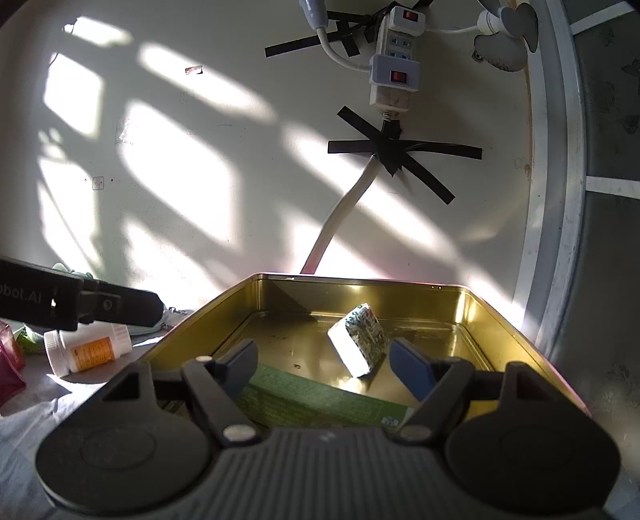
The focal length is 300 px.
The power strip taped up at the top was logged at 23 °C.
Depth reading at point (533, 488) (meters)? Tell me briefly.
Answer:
Seen from the camera, point (533, 488) lies at a depth of 0.032 metres.
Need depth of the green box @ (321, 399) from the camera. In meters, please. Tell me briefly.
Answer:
Measured from the camera, the green box @ (321, 399) is 0.195 metres away.
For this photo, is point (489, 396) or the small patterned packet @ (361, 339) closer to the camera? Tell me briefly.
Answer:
For point (489, 396) versus the small patterned packet @ (361, 339), closer to the camera is point (489, 396).
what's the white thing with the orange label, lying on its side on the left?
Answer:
A pill bottle
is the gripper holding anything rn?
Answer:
No, the jaws are open and don't appear to be holding anything.
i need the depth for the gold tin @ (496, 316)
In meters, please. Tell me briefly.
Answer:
The gold tin @ (496, 316) is at a depth of 0.293 metres.
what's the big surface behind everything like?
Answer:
A white surface with patches of sunlight
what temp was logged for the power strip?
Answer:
23 °C
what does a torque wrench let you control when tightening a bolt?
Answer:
How much torque is applied
